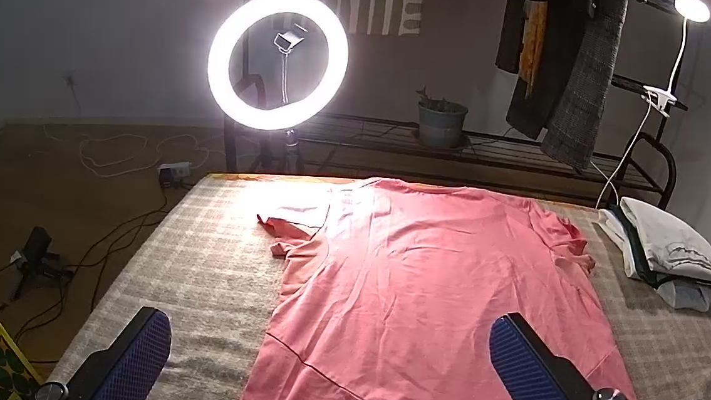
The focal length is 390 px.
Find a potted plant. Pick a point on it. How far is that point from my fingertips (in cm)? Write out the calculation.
Where the fingertips would meet: at (323, 310), depth ≈ 13.1 cm
Potted plant: at (441, 118), depth ≈ 110.2 cm
Ahead = object depth - fingertip depth = 110.2 - 13.1 = 97.1 cm
Right of the fingertips ≈ 35.0 cm
Down from the fingertips ≈ -30.2 cm
Distance = √(ahead² + right² + down²) = √(97.1² + 35.0² + (-30.2)²) = 107.5 cm
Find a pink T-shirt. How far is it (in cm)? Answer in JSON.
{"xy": [407, 341], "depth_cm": 42.7}
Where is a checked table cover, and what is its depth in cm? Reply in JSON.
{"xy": [200, 272], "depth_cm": 53.6}
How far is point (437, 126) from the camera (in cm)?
112.2
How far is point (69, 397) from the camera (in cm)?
6.4
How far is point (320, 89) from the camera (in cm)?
72.7
